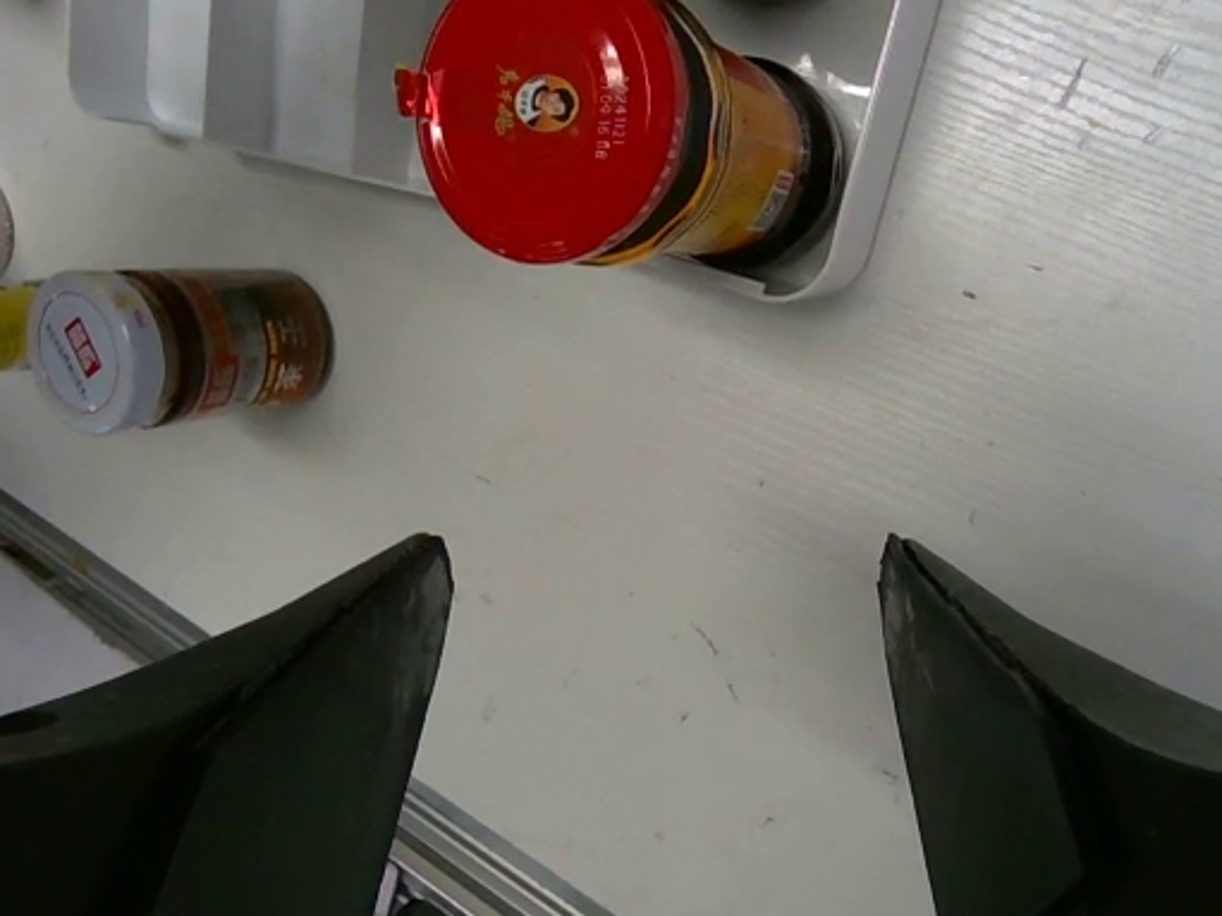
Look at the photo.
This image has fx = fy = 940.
Prompt: Would the jar at pixel x=132, y=350 make it through a 120 mm-wide passage? Write 1 for yes and 0 for no.
Response: 1

Prompt: Please tell me the depth of the white tray as seen from the camera. Give it in mm.
Response: 393 mm

Prompt: Distance from the jar at pixel x=132, y=350 to the white tray at pixel x=264, y=46, in mm?
Response: 151 mm

